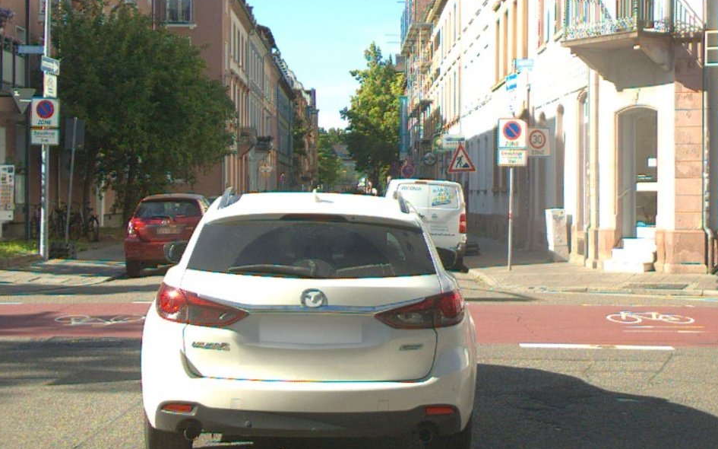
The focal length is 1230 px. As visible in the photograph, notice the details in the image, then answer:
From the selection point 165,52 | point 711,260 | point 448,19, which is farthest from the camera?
point 448,19

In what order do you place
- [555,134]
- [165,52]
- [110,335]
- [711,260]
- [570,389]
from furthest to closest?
[165,52]
[555,134]
[711,260]
[110,335]
[570,389]

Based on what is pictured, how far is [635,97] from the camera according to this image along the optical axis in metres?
23.5

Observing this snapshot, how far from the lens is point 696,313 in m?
14.7

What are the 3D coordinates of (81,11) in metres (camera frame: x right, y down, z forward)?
(-8.51, -6.21, 37.91)

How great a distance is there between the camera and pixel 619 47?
23.8m

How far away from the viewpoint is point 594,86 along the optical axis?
24.5 metres

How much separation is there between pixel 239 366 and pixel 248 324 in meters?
0.19

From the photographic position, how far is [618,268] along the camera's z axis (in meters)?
23.5

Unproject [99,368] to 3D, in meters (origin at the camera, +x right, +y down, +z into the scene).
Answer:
(-2.14, 1.14, 10.28)

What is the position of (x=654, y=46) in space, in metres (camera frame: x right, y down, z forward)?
(5.44, -3.13, 22.35)

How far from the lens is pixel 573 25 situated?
27105mm

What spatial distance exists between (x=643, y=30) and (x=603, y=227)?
3761 mm

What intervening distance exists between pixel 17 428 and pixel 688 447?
13.6ft

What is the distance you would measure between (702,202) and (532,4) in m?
11.8

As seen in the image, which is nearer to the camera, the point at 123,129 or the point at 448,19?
the point at 123,129

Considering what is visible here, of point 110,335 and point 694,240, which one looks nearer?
point 110,335

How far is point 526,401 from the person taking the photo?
896 centimetres

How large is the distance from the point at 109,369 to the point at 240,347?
4.66 metres

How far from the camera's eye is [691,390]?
9353 mm

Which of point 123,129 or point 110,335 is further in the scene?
point 123,129

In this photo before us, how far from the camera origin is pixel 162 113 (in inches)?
1451

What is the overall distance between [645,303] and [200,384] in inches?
449
